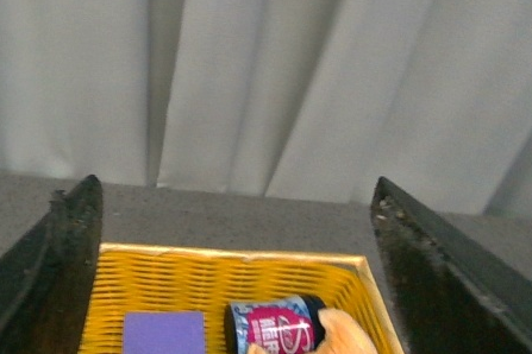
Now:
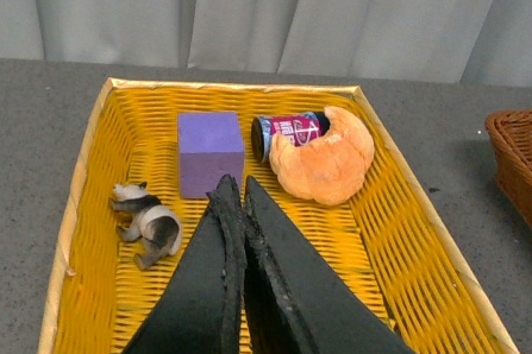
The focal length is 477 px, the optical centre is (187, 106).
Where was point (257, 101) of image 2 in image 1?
[234, 272]
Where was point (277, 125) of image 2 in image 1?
[257, 324]
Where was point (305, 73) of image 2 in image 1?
[298, 197]
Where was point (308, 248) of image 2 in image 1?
on the gripper
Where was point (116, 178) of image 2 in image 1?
out of view
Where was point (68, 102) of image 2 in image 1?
[1, 244]
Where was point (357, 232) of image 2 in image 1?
out of view
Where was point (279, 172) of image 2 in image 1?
out of view
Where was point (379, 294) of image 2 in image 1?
out of view
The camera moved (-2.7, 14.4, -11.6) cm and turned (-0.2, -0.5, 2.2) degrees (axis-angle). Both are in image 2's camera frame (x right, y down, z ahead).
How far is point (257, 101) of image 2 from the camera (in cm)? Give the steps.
In image 1: (234, 272)
Lens distortion: small
Corrected for the turn = (234, 272) rotated by (0.2, 0.5, -2.2) degrees = (244, 268)
Shift in y = 268 − 101 = 167 px
Pixels from centre = 268 − 106 = 162 px
Depth = (focal length × move down − pixels from centre × move ahead) ÷ shift = (477 × 14.4 − 162 × (-11.6)) ÷ 167 = (6868.8 − (-1879.2)) ÷ 167 = 8748 ÷ 167 = 52.4 cm
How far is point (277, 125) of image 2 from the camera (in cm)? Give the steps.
In image 1: (257, 324)
Lens distortion: small
Corrected for the turn = (257, 324) rotated by (0.2, 0.5, -2.2) degrees = (269, 319)
Shift in y = 319 − 125 = 194 px
Pixels from centre = 319 − 106 = 213 px
Depth = (focal length × move down − pixels from centre × move ahead) ÷ shift = (477 × 14.4 − 213 × (-11.6)) ÷ 194 = (6868.8 − (-2470.8)) ÷ 194 = 9339.6 ÷ 194 = 48.1 cm
